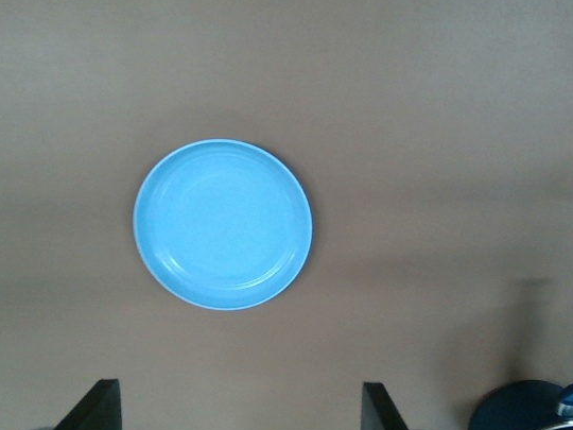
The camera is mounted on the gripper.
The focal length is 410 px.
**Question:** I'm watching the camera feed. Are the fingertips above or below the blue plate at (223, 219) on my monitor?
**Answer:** below

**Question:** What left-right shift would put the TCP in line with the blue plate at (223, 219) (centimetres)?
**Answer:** left: 4.2

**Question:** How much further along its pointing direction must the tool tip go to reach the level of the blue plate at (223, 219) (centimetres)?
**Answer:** 31.4

